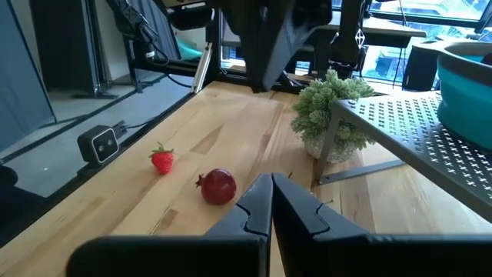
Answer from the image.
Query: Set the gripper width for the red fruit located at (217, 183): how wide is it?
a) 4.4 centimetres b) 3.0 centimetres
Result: a
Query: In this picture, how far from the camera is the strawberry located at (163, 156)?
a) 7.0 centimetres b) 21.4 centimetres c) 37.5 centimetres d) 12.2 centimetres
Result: c
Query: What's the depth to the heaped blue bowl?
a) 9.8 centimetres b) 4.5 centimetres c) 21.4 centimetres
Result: c
